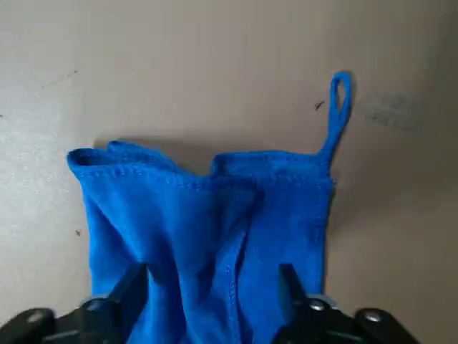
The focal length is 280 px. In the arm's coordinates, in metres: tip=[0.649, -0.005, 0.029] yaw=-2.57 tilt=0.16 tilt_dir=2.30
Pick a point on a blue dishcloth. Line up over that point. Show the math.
Blue dishcloth: at (207, 236)
Spot straight below the gripper: (215, 264)
Error right in the picture ≈ -0.003 m
Error up in the picture ≈ 0.022 m
Picture right, in the arm's axes = (cos(yaw), sin(yaw)) = (cos(-2.57), sin(-2.57)) = (-0.841, -0.541)
Picture up, in the arm's axes = (-sin(yaw), cos(yaw)) = (0.541, -0.841)
Move = error right × picture right + error up × picture up = -0.003 × (-0.841, -0.541) + 0.022 × (0.541, -0.841) = (0.014, -0.017) m
New position = tip + move = (0.649, -0.005) + (0.014, -0.017) = (0.663, -0.022) m
Distance to move = √(0.014² + (-0.017)²) = 0.022 m
Lined up to begin with (within 0.02 m)? 0.022 ≥ 0.02, so no
